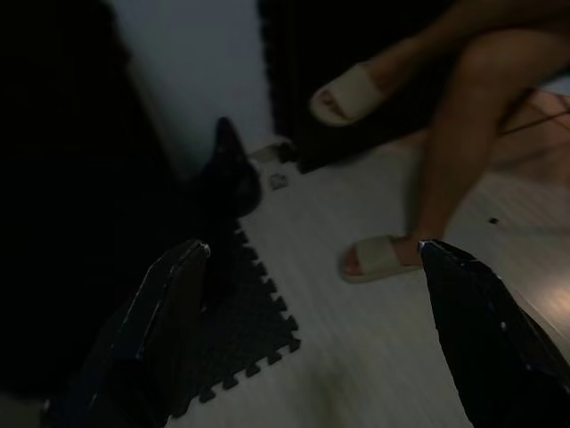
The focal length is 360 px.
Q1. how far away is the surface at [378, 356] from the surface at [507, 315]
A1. Close to 32.9 inches.

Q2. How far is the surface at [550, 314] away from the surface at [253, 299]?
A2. Close to 27.8 inches.

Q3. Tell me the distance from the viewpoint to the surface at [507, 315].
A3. Maybe 2.9 inches.

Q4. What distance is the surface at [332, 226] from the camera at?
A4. It's roughly 40.3 inches from the lens.

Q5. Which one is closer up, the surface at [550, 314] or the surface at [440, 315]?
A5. The surface at [440, 315] is the nearer one.

